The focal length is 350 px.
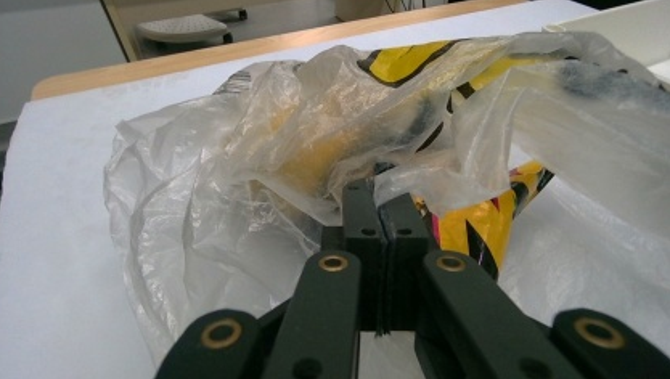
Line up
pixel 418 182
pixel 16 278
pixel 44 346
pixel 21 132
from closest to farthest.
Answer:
1. pixel 418 182
2. pixel 44 346
3. pixel 16 278
4. pixel 21 132

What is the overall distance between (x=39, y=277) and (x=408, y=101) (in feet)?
0.801

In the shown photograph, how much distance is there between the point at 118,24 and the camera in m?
1.185

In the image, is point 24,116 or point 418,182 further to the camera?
point 24,116

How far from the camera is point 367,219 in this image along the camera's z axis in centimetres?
8.7

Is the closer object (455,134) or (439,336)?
(439,336)

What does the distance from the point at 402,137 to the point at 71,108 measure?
1.193 feet

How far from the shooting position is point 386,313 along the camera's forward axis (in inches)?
3.26

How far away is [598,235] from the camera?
0.774ft

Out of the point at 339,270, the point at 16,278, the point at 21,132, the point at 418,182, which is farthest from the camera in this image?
the point at 21,132

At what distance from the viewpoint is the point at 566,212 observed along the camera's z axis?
0.817 feet

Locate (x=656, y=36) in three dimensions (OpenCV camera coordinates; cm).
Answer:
(36.7, -17.5, 39.4)

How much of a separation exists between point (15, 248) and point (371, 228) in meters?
0.268

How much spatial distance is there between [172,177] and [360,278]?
6.39 inches

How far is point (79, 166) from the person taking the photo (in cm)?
28.8

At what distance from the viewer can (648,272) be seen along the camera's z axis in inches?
8.54

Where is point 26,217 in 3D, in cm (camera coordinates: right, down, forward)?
(-22.1, 2.0, 24.9)

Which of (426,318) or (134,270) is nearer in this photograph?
(426,318)

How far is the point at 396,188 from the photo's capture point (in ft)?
0.365

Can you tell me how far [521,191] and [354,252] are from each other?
0.125 meters

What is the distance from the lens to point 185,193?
19.6cm

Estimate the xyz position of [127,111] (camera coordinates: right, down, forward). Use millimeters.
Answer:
(-206, -77, 344)

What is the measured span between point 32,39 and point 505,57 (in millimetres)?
1455
